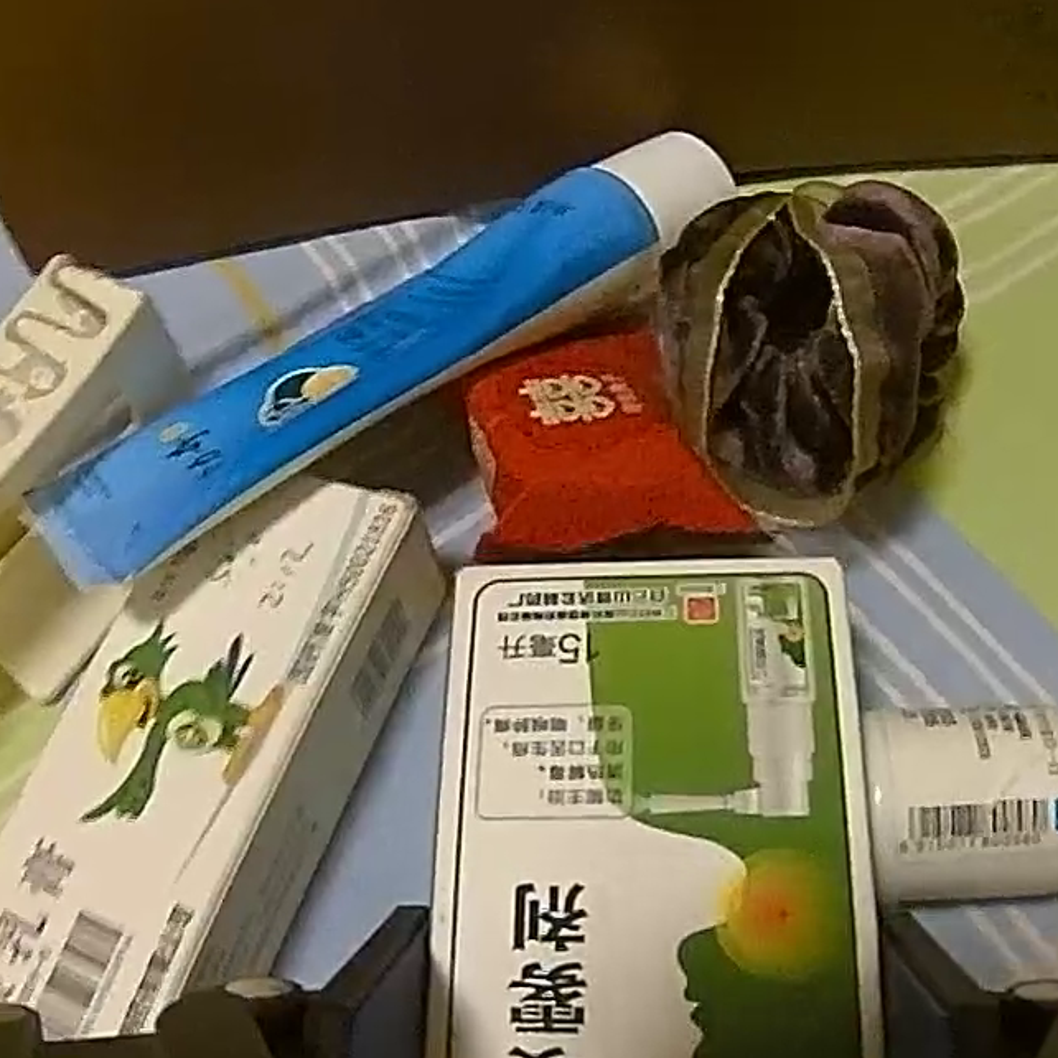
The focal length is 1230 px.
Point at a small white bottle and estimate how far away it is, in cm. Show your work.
Position in the image: (984, 800)
Edge pixels: (1022, 707), (1029, 895)
Size in the image = √((1029 - 1022)² + (895 - 707)²) = 188 px
True size ≈ 2.8 cm
Depth = focal length × true size / size in the image = 1230 × 2.8 / 188 = 18.3 cm
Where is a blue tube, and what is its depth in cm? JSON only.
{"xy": [536, 272], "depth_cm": 21.1}
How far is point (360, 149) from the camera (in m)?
0.23
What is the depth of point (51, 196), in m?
0.22
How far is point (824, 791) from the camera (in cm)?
13.5
